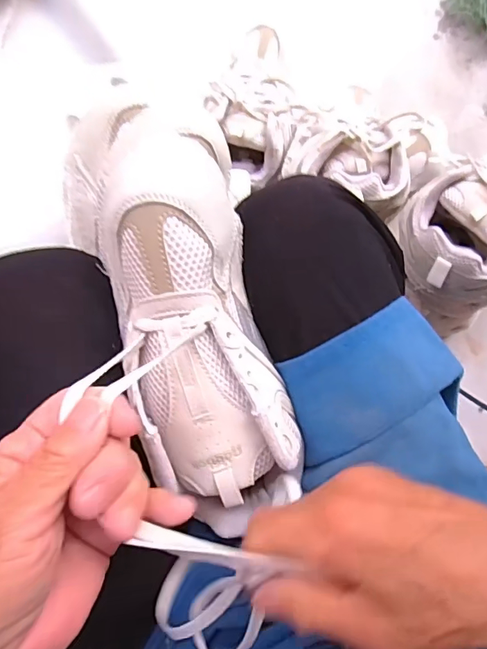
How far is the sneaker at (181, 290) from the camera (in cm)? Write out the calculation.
Opposite edges: (123, 100), (235, 538)
Actual span across the view ~ 27.5 cm
Span in pixels = sqrt((235 - 123)**2 + (538 - 100)**2) = 452 px
Focal length ~ 470 px
Distance = focal length * actual span / span in pixels = 470 * 27.5 / 452 = 28.6 cm
